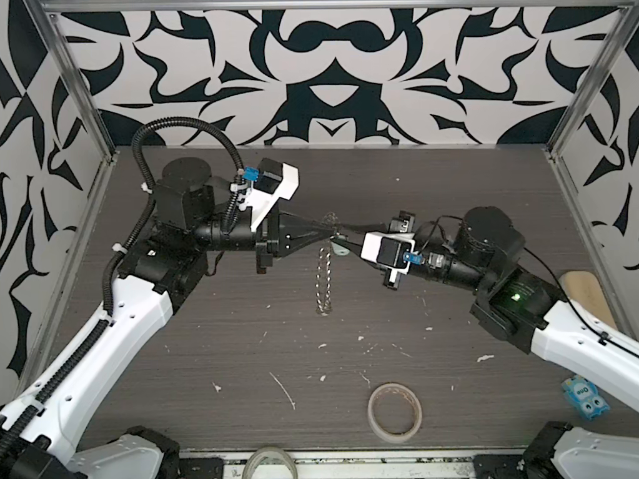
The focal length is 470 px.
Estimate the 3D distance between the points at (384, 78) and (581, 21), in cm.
42.8
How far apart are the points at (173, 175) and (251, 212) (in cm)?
10.7
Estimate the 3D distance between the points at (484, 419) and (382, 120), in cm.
71.4
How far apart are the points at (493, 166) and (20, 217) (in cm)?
110.9
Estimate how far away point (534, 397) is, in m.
0.842
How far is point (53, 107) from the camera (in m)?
1.032
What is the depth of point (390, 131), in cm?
124.0
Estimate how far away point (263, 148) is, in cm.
126.1
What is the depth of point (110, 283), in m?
0.513
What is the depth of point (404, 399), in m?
0.838
